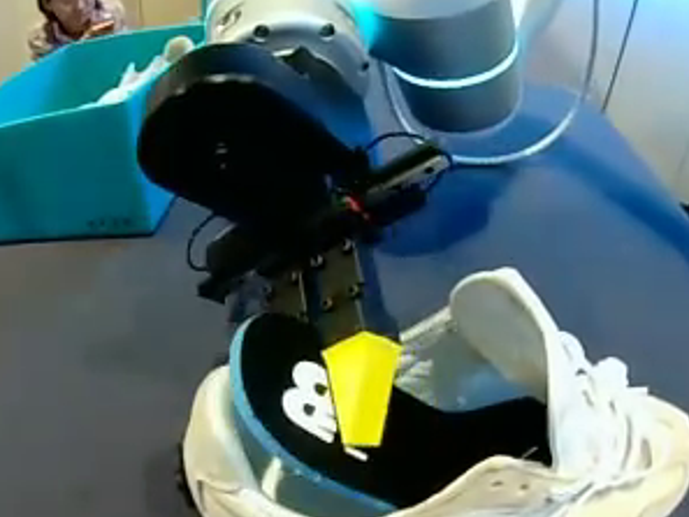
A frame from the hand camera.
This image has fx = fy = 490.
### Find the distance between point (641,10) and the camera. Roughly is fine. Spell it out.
One hundred sixty-three centimetres

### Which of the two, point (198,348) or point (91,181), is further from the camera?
Point (91,181)

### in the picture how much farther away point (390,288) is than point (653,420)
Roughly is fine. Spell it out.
Nineteen centimetres

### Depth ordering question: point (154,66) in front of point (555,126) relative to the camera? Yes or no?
Yes

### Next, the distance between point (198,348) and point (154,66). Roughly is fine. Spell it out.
Forty-one centimetres

